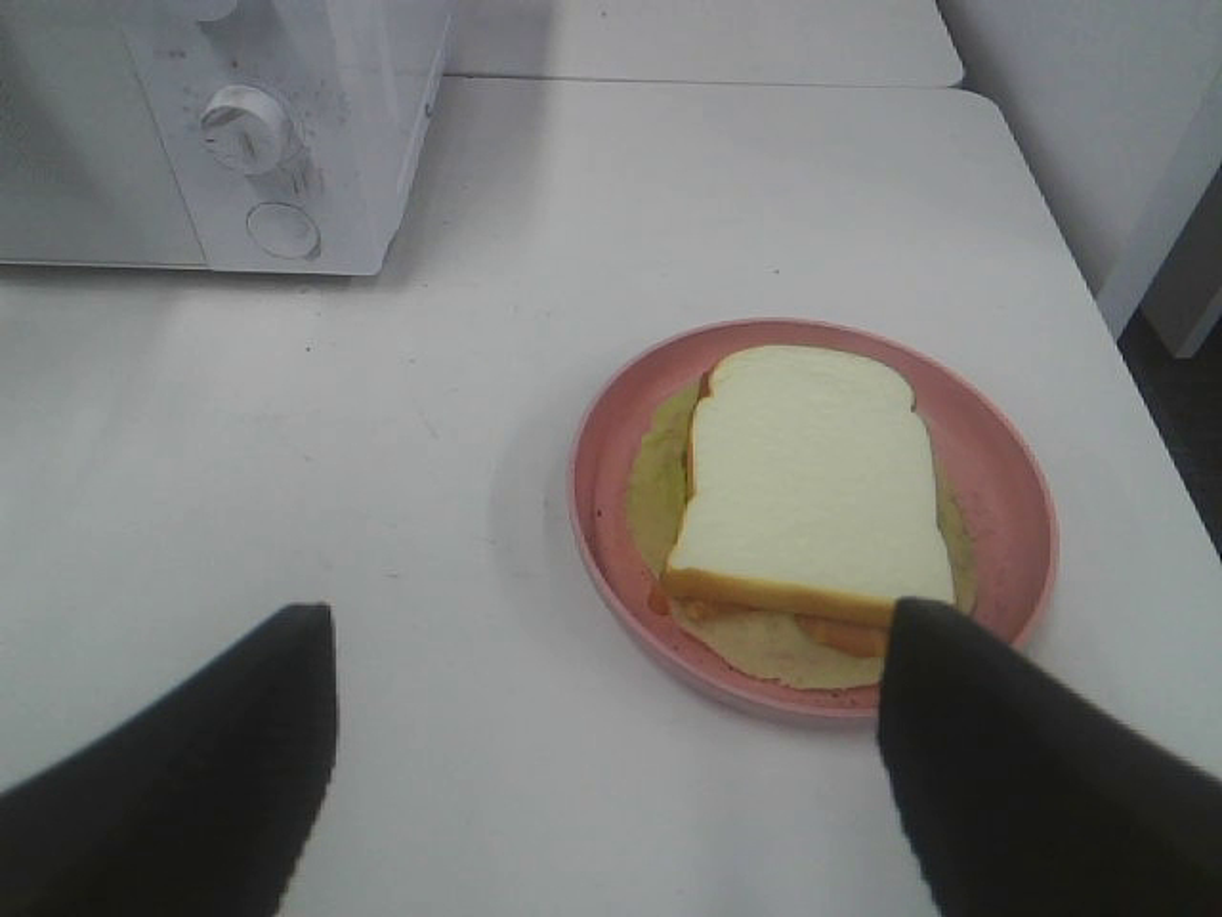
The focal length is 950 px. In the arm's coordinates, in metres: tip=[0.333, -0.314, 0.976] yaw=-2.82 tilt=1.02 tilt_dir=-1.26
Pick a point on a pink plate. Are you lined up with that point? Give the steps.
Pink plate: at (611, 505)
Spot straight below the gripper: below the image
Offset right in the image ≈ 0.013 m
Offset up in the image ≈ 0.175 m
Image right, in the arm's axes = (cos(yaw), sin(yaw)) = (cos(-2.82), sin(-2.82)) = (-0.949, -0.316)
Image up, in the arm's axes = (-sin(yaw), cos(yaw)) = (0.316, -0.949)
Move = offset right × image right + offset up × image up = 0.013 × (-0.949, -0.316) + 0.175 × (0.316, -0.949) = (0.043, -0.170) m
Target = tip + move = (0.333, -0.314) + (0.043, -0.170) = (0.376, -0.484) m
Distance to move = √(0.043² + (-0.170)²) = 0.175 m
Lined up (within 0.02 m)? 0.175 ≥ 0.02, so no
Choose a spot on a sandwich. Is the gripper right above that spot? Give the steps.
Sandwich: at (812, 497)
Spot straight below the gripper: below the image
Offset right in the image ≈ 0.091 m
Offset up in the image ≈ 0.155 m
Image right, in the arm's axes = (cos(yaw), sin(yaw)) = (cos(-2.82), sin(-2.82)) = (-0.949, -0.316)
Image up, in the arm's axes = (-sin(yaw), cos(yaw)) = (0.316, -0.949)
Move = offset right × image right + offset up × image up = 0.091 × (-0.949, -0.316) + 0.155 × (0.316, -0.949) = (-0.037, -0.176) m
Target = tip + move = (0.333, -0.314) + (-0.037, -0.176) = (0.296, -0.490) m
Distance to move = √((-0.037)² + (-0.176)²) = 0.180 m
Lined up (within 0.02 m)? 0.180 ≥ 0.02, so no
